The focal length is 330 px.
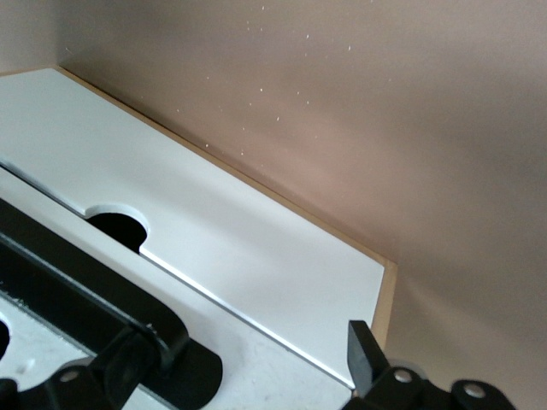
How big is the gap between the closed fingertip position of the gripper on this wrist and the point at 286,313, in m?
0.024

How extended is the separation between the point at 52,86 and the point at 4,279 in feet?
0.563

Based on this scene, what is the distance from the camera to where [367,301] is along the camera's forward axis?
0.208 m

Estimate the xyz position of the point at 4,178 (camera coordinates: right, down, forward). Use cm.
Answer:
(-14.7, -1.5, 17.7)

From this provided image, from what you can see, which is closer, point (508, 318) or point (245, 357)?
point (245, 357)

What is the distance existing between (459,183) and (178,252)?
0.171 metres

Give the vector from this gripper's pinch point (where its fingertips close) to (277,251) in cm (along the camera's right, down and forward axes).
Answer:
(1.2, -3.1, 4.7)

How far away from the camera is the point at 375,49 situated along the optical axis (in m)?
0.181

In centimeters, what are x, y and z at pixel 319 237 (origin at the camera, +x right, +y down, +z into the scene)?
(3.1, 2.2, 23.6)

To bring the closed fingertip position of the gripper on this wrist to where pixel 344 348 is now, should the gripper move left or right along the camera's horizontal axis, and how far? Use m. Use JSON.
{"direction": "right", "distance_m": 0.048}

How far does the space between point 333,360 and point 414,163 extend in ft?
0.410

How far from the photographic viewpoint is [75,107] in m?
0.240

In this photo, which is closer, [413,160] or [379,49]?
[379,49]

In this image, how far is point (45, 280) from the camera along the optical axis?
140 millimetres

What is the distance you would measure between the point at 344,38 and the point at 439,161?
3.60 inches

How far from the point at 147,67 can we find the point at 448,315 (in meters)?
0.298

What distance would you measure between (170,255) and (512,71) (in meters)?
0.199

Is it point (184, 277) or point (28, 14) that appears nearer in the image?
point (184, 277)

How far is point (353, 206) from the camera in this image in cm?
23.7

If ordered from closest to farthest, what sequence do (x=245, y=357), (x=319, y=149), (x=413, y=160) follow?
1. (x=245, y=357)
2. (x=413, y=160)
3. (x=319, y=149)

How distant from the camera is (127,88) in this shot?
26.6cm

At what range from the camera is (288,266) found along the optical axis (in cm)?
20.5

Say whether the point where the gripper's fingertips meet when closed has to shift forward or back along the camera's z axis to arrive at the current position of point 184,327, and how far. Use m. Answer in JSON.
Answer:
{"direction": "back", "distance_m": 0.023}

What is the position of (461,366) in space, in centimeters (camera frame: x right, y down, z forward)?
(15.5, 13.3, 27.3)

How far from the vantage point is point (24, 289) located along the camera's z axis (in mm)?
140

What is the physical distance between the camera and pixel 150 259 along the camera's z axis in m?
0.175

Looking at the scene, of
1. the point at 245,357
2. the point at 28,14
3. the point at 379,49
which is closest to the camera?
the point at 245,357
